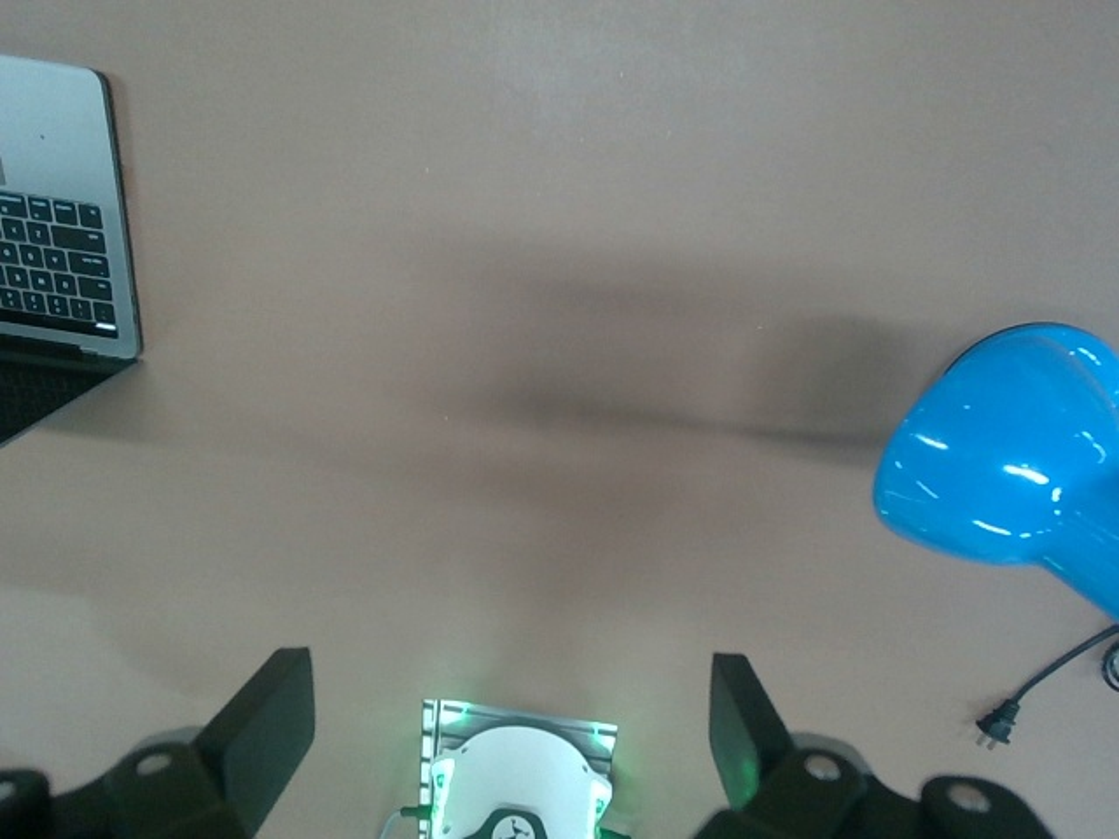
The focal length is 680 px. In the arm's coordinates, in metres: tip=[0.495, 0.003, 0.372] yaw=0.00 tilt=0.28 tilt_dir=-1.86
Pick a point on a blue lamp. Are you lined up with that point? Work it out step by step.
Blue lamp: at (1000, 464)
Going straight down, the gripper lands at: (584, 316)
Offset right in the picture ≈ 0.185 m
Offset up in the picture ≈ -0.007 m
Picture right, in the arm's axes = (cos(yaw), sin(yaw)) = (cos(0.00), sin(0.00)) = (1.000, 0.000)
Picture up, in the arm's axes = (-sin(yaw), cos(yaw)) = (0.000, 1.000)
Move = offset right · picture right + offset up · picture up = 0.185 · (1.000, 0.000) + (-0.007) · (0.000, 1.000) = (0.185, -0.007) m
Target = tip + move = (0.495, 0.003) + (0.185, -0.007) = (0.680, -0.004) m
Distance to move = √(0.185² + (-0.007)²) = 0.185 m
Lined up (within 0.02 m)? 0.185 ≥ 0.02, so no
